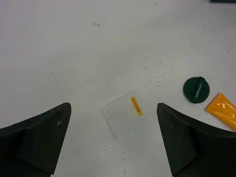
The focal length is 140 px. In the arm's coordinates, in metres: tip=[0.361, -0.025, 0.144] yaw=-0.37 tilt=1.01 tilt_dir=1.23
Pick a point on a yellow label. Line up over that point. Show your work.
Yellow label: pixel (136, 105)
Where the gripper would land: (119, 107)
Error right in the picture ~ 0.033 m
Error up in the picture ~ 0.003 m
Picture right, in the arm's axes = (cos(yaw), sin(yaw)) = (cos(-0.37), sin(-0.37)) = (0.932, -0.362)
Picture up, in the arm's axes = (-sin(yaw), cos(yaw)) = (0.362, 0.932)
Move = error right * picture right + error up * picture up = 0.033 * (0.932, -0.362) + 0.003 * (0.362, 0.932) = (0.032, -0.009) m
Goal = tip + move = (0.361, -0.025) + (0.032, -0.009) = (0.393, -0.034) m
Length of the move = sqrt(0.032**2 + (-0.009)**2) = 0.033 m
Already lined up (within 0.02 m)? 0.033 >= 0.02, so no
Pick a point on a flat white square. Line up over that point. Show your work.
Flat white square: pixel (125, 119)
Where the gripper would land: (119, 107)
Error right in the picture ~ 0.011 m
Error up in the picture ~ -0.024 m
Picture right, in the arm's axes = (cos(yaw), sin(yaw)) = (cos(-0.37), sin(-0.37)) = (0.932, -0.362)
Picture up, in the arm's axes = (-sin(yaw), cos(yaw)) = (0.362, 0.932)
Move = error right * picture right + error up * picture up = 0.011 * (0.932, -0.362) + (-0.024) * (0.362, 0.932) = (0.002, -0.026) m
Goal = tip + move = (0.361, -0.025) + (0.002, -0.026) = (0.363, -0.051) m
Length of the move = sqrt(0.002**2 + (-0.026)**2) = 0.026 m
Already lined up (within 0.02 m)? 0.026 >= 0.02, so no
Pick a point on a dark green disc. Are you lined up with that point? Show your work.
Dark green disc: pixel (197, 90)
Where the gripper would land: (119, 107)
Error right in the picture ~ 0.153 m
Error up in the picture ~ 0.032 m
Picture right, in the arm's axes = (cos(yaw), sin(yaw)) = (cos(-0.37), sin(-0.37)) = (0.932, -0.362)
Picture up, in the arm's axes = (-sin(yaw), cos(yaw)) = (0.362, 0.932)
Move = error right * picture right + error up * picture up = 0.153 * (0.932, -0.362) + 0.032 * (0.362, 0.932) = (0.154, -0.026) m
Goal = tip + move = (0.361, -0.025) + (0.154, -0.026) = (0.515, -0.051) m
Length of the move = sqrt(0.154**2 + (-0.026)**2) = 0.156 m
Lined up (within 0.02 m)? 0.156 >= 0.02, so no
